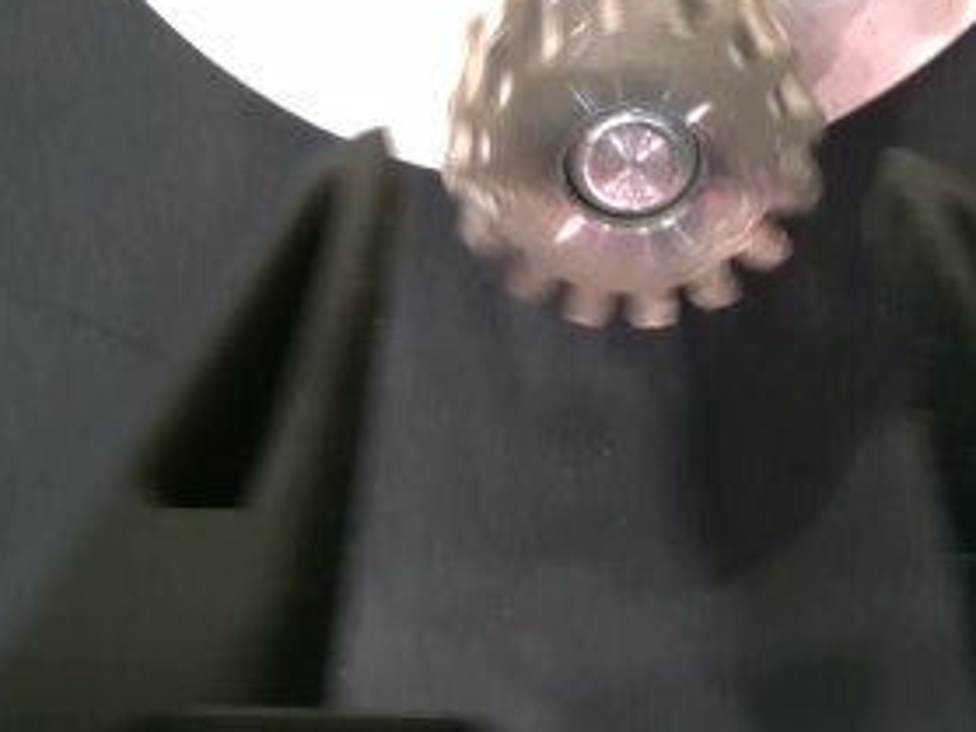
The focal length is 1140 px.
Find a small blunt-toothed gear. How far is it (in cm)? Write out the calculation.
Position in the image: (627, 162)
Endpoints: (453, 120), (823, 120)
Apparent size = 823 - 453 = 370 px
True size ≈ 4.0 cm
Distance from the camera = focal length × true size / apparent size = 1140 × 4.0 / 370 = 12.3 cm
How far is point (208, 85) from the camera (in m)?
0.154
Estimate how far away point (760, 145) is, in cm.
11.9
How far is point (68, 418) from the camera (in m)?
0.180
